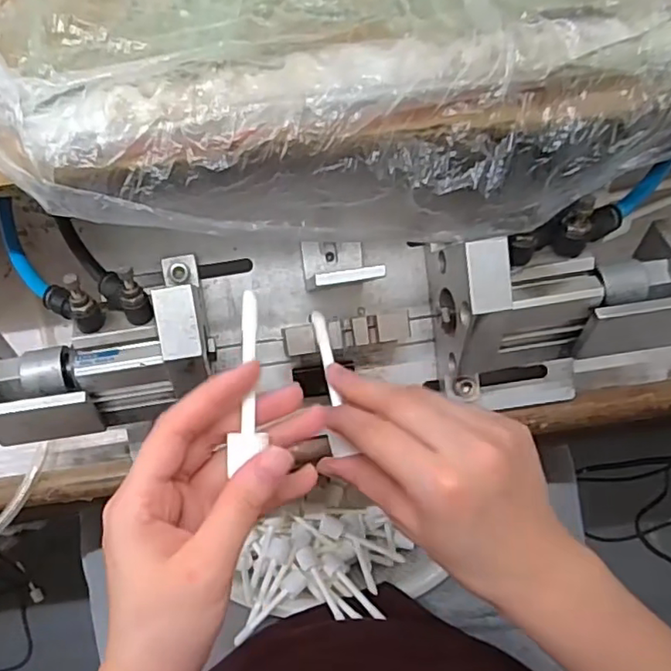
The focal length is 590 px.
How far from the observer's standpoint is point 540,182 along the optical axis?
0.918ft

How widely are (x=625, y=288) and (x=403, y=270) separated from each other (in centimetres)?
11.7

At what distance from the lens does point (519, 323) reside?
1.071 ft

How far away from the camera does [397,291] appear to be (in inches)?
14.65

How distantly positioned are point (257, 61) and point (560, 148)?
0.13m

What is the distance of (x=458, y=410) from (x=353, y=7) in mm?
191

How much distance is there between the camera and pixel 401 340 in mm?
373

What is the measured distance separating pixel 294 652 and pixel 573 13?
0.42 m

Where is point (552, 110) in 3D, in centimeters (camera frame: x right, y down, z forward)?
(8.6, -9.0, 27.3)

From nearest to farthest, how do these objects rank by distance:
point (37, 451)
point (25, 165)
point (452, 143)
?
point (25, 165) < point (452, 143) < point (37, 451)

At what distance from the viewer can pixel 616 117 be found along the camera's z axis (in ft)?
0.90

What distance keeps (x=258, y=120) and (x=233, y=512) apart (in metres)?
0.16

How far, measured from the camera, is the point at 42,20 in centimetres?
27.7

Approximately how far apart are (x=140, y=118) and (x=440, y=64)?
5.03 inches

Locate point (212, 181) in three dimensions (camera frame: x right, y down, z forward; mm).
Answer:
(-55, -65, 256)

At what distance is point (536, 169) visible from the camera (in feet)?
0.90

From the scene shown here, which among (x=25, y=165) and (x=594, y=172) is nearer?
(x=25, y=165)

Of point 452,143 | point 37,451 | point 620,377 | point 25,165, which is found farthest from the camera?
point 620,377

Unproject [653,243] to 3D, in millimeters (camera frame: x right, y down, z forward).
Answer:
(172, -47, 365)

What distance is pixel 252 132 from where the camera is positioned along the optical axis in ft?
0.83

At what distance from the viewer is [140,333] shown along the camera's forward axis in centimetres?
29.4

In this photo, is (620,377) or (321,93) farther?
(620,377)

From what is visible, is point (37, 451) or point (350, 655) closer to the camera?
point (37, 451)
